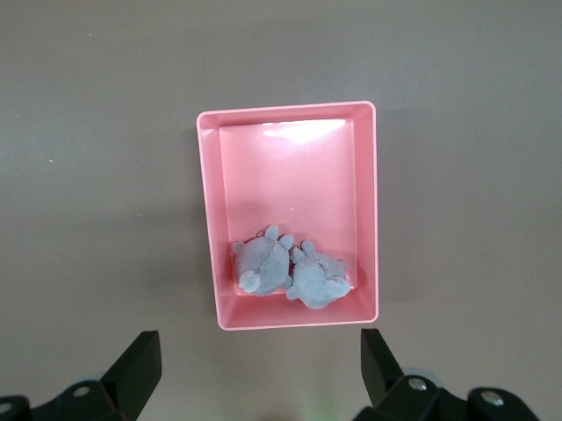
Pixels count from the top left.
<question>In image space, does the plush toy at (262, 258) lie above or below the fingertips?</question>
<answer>above</answer>
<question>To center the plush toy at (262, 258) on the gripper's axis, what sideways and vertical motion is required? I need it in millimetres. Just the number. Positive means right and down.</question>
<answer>(-19, 55)</answer>
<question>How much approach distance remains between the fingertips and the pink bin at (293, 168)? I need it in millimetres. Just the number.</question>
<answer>413</answer>
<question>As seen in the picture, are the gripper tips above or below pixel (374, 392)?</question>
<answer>above</answer>
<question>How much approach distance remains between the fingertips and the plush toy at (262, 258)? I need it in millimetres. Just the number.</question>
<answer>362</answer>
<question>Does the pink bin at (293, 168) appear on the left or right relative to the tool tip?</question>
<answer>right</answer>
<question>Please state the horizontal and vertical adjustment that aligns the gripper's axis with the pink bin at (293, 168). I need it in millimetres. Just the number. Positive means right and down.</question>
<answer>(32, -84)</answer>
